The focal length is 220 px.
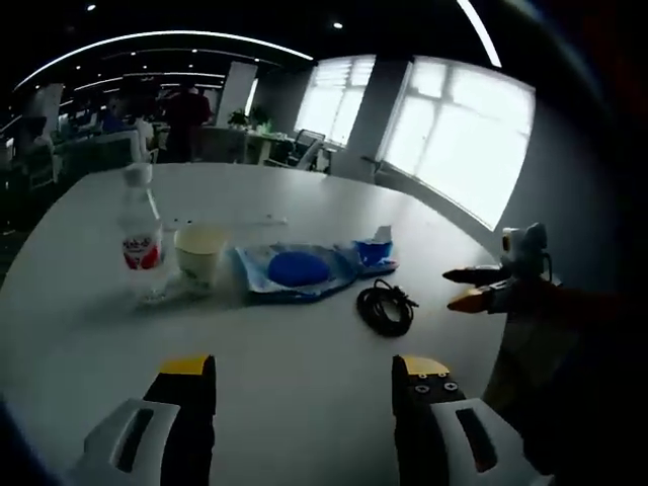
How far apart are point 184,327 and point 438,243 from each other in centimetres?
76.2

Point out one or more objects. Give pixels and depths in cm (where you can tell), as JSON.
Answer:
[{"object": "coiled black cable", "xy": [385, 307]}, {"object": "blue oval lid", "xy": [297, 270], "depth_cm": 36.3}, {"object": "paper cup", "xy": [198, 254], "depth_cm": 24.0}, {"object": "blue tissue pack", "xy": [375, 250], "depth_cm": 44.9}, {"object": "water bottle", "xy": [140, 229]}, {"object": "white table", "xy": [80, 334]}]

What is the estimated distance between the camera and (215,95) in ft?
11.394

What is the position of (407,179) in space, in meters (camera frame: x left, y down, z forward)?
(-1.117, -0.930, 2.337)

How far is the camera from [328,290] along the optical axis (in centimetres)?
35.0

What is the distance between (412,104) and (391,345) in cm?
299.3

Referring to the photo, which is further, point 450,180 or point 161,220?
point 450,180

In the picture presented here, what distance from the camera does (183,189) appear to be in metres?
0.532

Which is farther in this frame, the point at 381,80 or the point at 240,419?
the point at 381,80

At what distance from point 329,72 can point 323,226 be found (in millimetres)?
4325

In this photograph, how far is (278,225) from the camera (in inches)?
18.92

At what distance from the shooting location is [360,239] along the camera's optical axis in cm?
52.2

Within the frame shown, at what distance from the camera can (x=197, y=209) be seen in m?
0.461

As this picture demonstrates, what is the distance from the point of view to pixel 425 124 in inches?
79.00

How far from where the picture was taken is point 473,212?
175.8 cm

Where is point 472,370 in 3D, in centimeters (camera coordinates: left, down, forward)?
(-27.7, 20.3, 26.4)

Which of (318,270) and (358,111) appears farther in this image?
(358,111)

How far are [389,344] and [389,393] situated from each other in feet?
0.262
